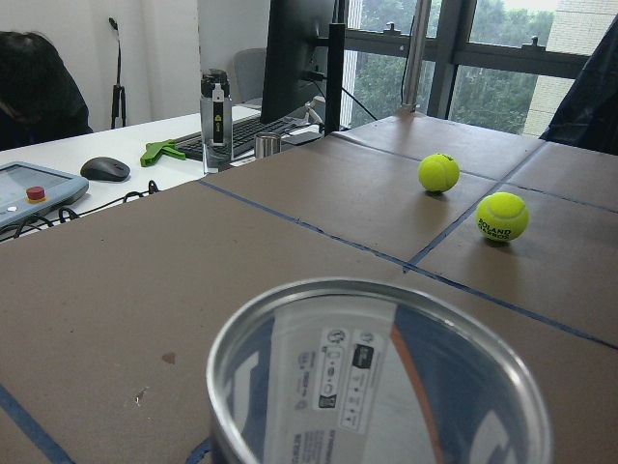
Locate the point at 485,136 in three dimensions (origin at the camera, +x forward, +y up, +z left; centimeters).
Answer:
(113.7, 24.7, -44.4)

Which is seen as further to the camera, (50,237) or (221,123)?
(221,123)

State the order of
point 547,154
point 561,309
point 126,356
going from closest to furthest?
point 126,356 < point 561,309 < point 547,154

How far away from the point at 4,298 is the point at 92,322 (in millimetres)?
106

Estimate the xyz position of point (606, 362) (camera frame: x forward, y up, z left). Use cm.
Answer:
(42.0, -12.0, -27.9)

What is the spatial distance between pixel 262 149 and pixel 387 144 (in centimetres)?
28.8

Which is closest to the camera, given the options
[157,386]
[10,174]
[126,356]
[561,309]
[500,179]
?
[157,386]

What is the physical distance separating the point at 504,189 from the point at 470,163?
0.452 feet

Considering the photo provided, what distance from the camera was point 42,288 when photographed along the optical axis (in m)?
0.470

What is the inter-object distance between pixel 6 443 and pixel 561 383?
44.0cm

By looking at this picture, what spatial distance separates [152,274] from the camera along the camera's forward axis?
50.6 centimetres

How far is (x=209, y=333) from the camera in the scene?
423 millimetres

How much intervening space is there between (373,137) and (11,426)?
906mm

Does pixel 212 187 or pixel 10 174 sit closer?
pixel 212 187

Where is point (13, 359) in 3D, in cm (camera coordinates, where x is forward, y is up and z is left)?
(38.0, -10.6, 25.2)

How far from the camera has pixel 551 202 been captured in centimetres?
76.6

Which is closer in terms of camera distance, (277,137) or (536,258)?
(536,258)

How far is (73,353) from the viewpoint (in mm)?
390

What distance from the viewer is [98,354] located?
0.390m

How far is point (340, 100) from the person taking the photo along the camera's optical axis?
3.854 feet

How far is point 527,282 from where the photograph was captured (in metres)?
0.536

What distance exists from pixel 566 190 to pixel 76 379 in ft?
2.719

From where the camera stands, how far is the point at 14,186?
87.1 cm
